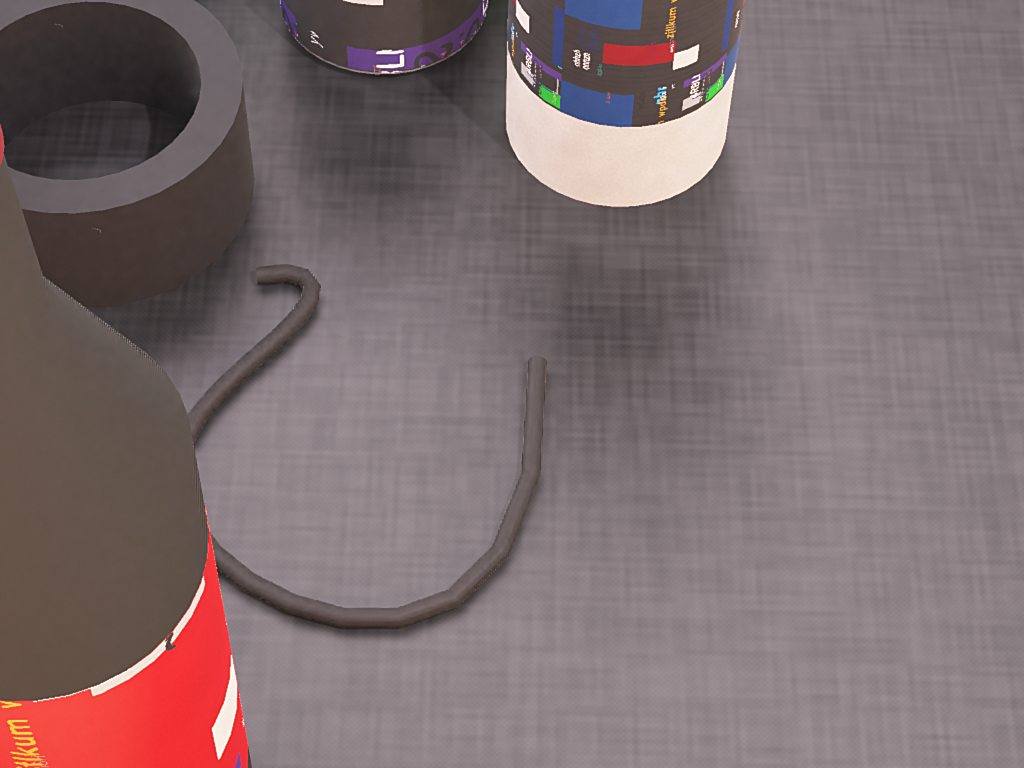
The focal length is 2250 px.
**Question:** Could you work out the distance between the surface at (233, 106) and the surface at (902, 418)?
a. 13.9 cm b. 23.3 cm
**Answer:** b

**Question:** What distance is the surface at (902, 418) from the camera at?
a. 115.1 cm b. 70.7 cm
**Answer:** b

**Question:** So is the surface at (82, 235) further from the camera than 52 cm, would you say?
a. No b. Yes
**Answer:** b

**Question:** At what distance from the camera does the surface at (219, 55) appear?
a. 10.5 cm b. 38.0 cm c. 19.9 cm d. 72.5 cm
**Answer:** d

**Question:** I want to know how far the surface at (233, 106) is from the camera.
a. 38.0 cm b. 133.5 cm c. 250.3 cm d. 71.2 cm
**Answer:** d

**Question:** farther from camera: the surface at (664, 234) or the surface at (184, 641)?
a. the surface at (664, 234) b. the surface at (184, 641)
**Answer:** a

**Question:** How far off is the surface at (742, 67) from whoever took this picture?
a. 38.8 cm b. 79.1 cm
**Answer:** b

